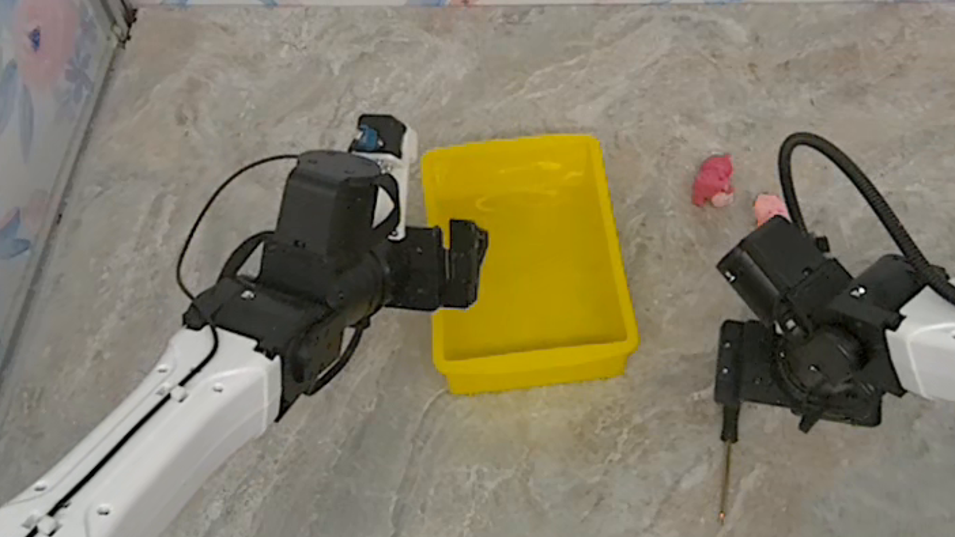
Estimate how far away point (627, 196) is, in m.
1.06
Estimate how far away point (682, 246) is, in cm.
102.8
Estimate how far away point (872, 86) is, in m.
1.16
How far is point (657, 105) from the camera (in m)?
1.14
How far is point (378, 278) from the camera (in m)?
0.72
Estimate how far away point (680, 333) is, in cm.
96.7
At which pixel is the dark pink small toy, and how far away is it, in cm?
(714, 184), 103.0 cm
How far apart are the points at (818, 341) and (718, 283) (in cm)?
34.6
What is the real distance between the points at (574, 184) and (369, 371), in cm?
28.0
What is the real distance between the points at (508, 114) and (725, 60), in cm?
26.4
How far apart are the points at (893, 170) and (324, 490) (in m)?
0.66
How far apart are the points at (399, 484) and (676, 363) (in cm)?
27.2
